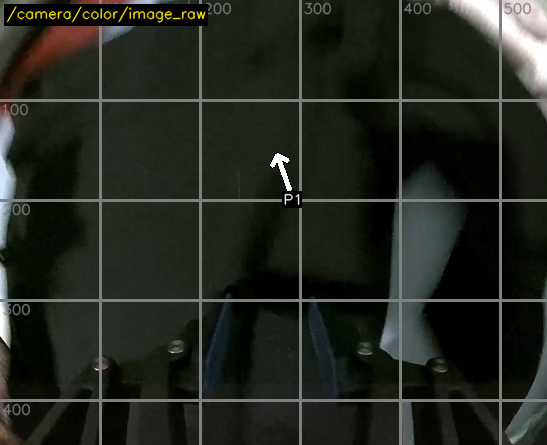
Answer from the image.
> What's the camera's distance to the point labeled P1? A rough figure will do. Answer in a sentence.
It's 175 millimetres away.
